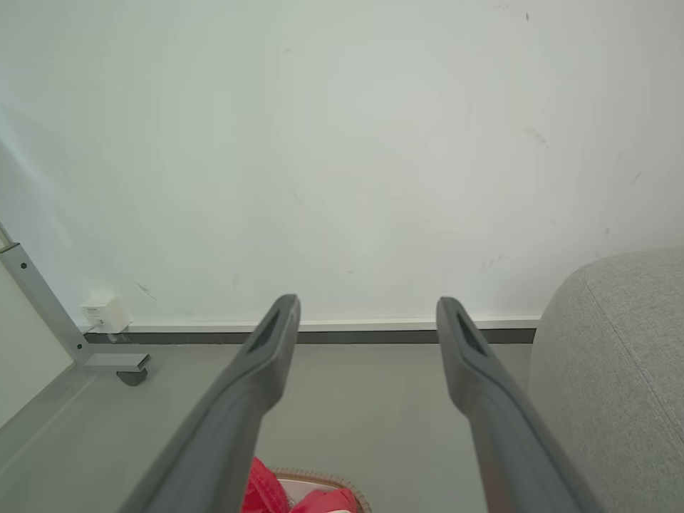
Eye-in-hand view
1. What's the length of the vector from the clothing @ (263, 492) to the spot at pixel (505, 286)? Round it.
22 in.
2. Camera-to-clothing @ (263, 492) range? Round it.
16 in.
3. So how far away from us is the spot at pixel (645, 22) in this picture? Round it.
17 in.
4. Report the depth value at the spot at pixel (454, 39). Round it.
20 in.
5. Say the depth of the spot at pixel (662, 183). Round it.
20 in.
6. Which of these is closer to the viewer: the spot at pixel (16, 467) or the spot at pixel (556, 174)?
The spot at pixel (556, 174).
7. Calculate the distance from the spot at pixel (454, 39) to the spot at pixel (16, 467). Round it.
45 in.
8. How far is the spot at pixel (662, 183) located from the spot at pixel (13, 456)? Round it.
53 in.
